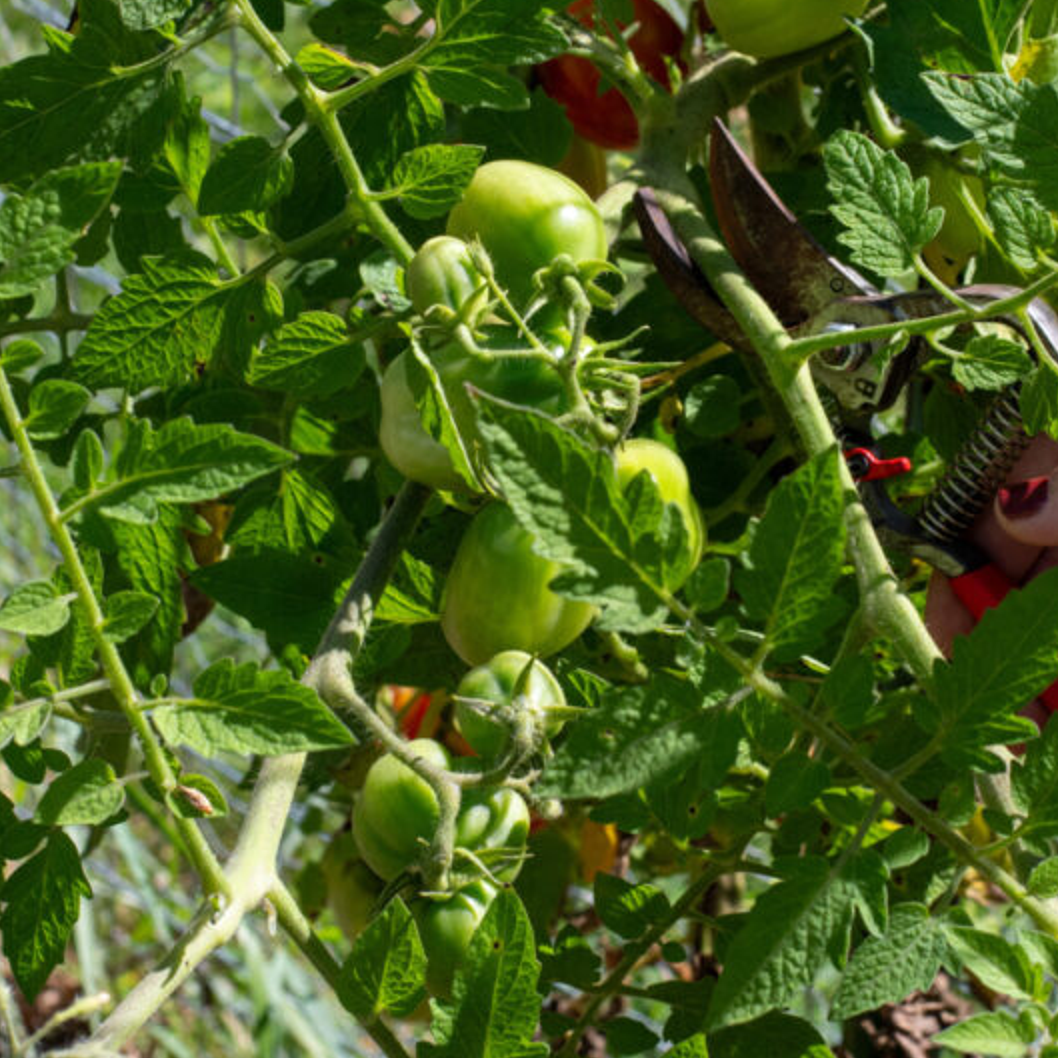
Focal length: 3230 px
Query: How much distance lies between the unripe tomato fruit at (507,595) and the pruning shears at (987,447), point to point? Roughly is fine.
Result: 0.15 m
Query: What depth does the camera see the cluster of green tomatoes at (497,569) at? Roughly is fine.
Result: 0.70 m
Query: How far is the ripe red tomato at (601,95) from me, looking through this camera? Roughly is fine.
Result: 0.87 m
